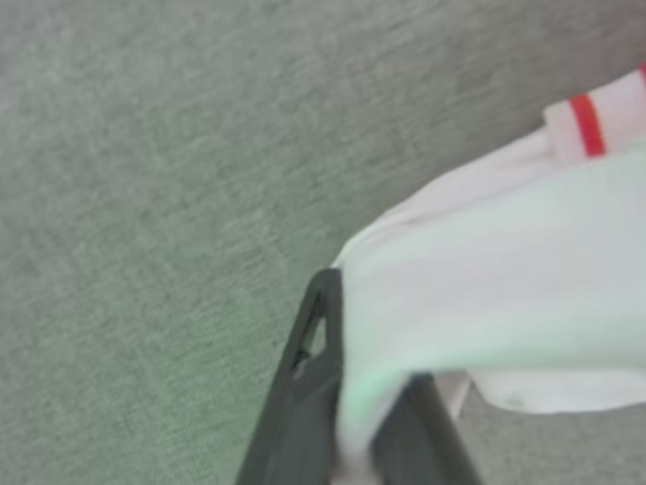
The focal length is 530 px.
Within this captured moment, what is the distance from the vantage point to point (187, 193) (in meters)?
0.108

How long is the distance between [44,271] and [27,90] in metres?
0.039

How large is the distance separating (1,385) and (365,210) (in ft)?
0.307

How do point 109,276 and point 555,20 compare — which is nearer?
point 555,20

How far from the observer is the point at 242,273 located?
10.9 centimetres

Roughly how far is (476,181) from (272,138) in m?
0.040

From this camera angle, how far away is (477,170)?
97 mm

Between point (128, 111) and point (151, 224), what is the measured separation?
2.3 cm

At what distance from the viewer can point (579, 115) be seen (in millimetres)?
92

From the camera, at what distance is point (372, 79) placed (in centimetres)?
9.6

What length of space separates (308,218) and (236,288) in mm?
21

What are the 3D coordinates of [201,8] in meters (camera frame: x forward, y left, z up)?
(0.100, 0.024, 0.045)

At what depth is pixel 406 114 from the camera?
0.096 m

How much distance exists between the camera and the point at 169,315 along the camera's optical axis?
0.114 meters

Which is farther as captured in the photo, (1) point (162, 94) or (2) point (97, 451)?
(2) point (97, 451)

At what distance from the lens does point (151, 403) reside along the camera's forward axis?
12.0 cm

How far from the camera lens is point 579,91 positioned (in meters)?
0.090

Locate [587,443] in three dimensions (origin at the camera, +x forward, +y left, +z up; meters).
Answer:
(0.107, -0.054, -0.041)

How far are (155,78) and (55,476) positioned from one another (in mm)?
95

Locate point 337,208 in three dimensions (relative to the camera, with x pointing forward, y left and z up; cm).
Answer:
(10.3, -0.3, 0.7)
